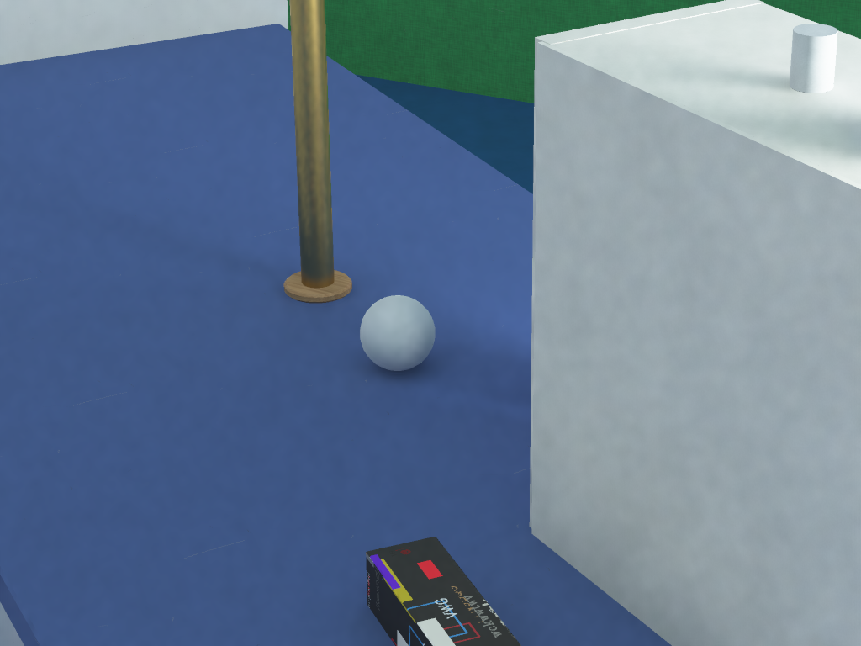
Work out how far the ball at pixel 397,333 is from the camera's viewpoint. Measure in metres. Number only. 1.49
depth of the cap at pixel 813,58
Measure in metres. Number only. 1.07
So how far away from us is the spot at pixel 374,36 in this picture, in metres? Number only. 4.89
